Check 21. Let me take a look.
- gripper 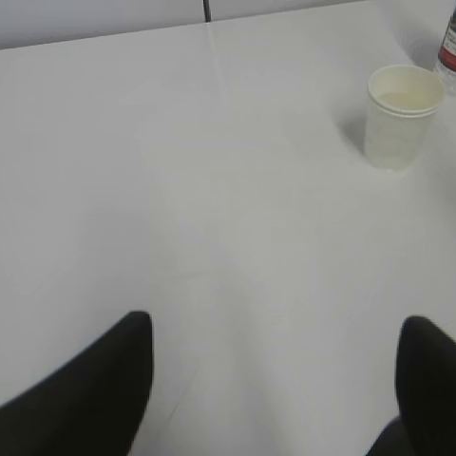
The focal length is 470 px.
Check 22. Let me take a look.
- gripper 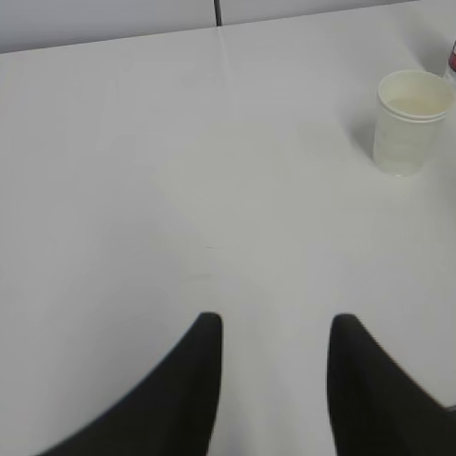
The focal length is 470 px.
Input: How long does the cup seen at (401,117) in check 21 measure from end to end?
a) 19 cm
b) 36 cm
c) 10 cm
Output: c)
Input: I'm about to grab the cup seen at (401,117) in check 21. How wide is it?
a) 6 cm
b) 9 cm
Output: a)
